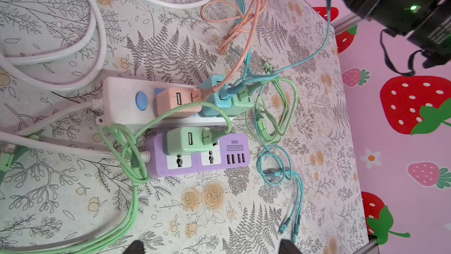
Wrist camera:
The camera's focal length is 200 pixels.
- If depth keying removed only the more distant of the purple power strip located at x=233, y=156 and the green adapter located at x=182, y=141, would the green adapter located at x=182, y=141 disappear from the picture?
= no
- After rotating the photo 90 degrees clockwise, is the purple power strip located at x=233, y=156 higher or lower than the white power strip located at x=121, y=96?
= lower
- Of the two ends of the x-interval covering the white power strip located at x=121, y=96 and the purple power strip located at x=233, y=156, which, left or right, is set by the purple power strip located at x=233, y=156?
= right
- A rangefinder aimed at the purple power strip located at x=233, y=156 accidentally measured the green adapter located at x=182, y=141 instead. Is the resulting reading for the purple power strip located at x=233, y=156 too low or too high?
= too low
